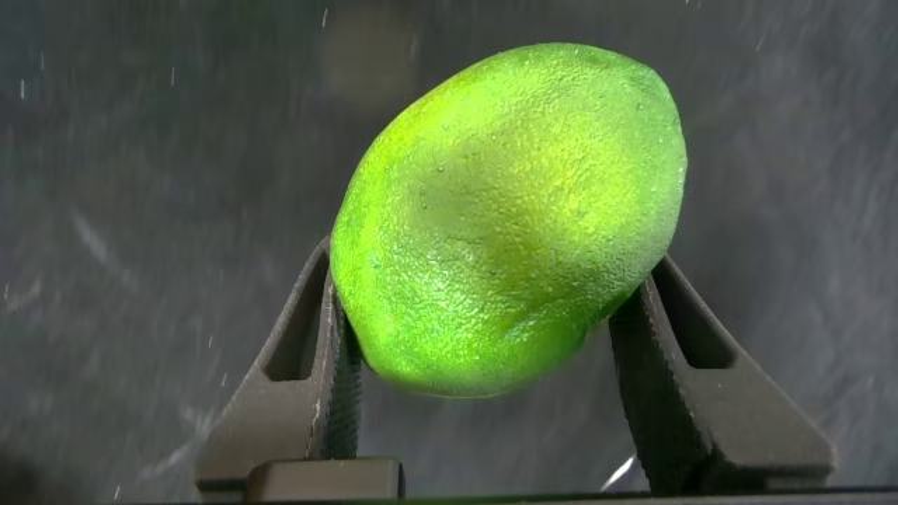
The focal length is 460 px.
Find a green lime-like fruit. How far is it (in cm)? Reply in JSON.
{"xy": [510, 211], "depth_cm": 6.5}
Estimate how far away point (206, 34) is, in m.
0.129
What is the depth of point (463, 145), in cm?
6.7
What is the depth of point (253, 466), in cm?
6.0
